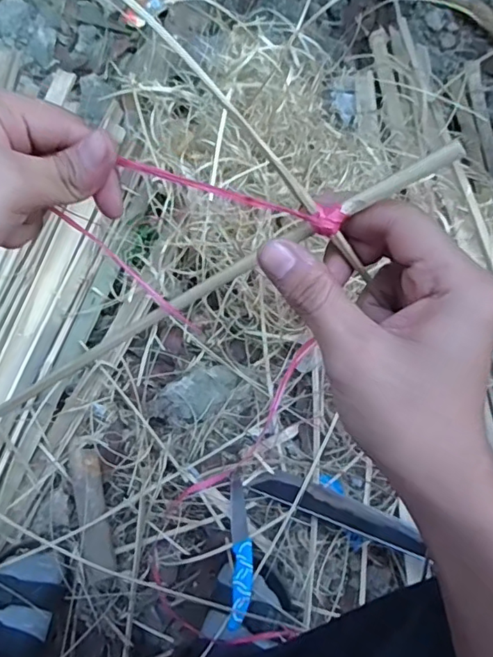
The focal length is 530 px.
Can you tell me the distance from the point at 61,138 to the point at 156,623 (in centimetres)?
55.7

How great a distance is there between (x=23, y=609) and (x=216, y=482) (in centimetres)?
26.1

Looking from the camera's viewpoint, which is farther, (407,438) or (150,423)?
(150,423)

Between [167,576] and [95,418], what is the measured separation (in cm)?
21.8

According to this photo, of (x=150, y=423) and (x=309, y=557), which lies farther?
(x=150, y=423)

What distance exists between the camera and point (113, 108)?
0.853m

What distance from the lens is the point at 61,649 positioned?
0.562 m

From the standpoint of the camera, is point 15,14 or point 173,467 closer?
point 173,467

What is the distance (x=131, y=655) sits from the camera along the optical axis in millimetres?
573

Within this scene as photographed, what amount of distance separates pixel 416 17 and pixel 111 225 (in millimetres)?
768

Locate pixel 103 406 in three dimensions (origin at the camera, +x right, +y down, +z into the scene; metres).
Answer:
(-0.189, 0.104, 0.686)

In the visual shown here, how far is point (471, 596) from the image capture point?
22.5 cm

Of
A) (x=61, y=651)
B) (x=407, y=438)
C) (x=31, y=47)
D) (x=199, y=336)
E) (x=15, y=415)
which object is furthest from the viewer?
(x=31, y=47)

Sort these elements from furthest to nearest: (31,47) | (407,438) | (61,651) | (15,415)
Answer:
(31,47), (15,415), (61,651), (407,438)

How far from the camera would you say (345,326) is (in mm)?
211

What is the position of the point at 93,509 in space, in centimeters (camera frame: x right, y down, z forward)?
(-18.3, 21.7, 61.1)

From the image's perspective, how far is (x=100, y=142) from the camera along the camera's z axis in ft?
0.755

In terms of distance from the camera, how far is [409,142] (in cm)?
85.0

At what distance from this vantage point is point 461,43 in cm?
108.2

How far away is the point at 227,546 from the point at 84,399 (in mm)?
264

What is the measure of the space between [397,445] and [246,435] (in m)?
0.514

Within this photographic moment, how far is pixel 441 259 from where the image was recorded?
212mm

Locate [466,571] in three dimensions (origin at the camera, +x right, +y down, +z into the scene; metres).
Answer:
(0.093, 0.103, 0.224)
